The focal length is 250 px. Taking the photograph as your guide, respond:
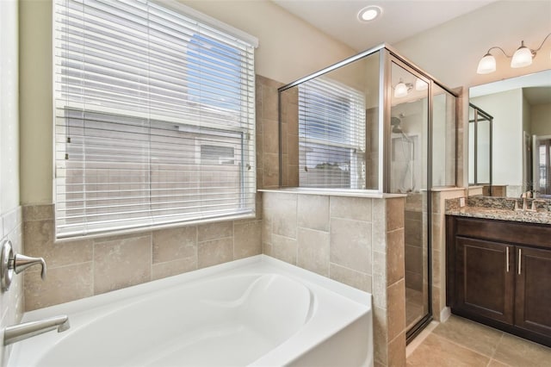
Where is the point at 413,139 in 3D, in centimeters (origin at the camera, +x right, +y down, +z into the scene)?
(110, -34, 197)

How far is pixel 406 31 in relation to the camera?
258 cm

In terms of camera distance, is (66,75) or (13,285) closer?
(13,285)

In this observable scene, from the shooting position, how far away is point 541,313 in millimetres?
1668

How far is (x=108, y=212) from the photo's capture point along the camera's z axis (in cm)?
142

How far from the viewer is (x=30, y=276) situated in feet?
4.02

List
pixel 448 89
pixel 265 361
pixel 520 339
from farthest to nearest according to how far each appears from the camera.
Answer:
pixel 448 89
pixel 520 339
pixel 265 361

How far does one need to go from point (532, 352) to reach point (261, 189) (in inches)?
84.9

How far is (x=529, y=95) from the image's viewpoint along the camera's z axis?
6.68 feet

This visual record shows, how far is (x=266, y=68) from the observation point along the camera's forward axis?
2123mm

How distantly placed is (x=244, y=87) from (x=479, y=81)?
6.94ft

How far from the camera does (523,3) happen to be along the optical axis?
6.57 ft

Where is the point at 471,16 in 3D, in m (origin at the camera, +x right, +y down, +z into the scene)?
(1.78, -1.52, 2.26)

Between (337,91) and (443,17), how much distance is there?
4.24 ft

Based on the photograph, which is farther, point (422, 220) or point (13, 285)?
point (422, 220)

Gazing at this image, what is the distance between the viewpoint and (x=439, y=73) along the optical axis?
248 centimetres

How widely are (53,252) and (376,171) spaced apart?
72.4 inches

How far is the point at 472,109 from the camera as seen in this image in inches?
90.0

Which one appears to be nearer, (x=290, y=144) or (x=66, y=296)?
(x=66, y=296)

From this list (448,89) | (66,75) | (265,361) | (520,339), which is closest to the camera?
(265,361)

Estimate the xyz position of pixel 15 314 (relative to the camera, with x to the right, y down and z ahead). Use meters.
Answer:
(-1.07, 0.54, 1.02)

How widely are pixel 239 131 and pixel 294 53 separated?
100 cm

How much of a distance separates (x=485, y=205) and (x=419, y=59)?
160cm
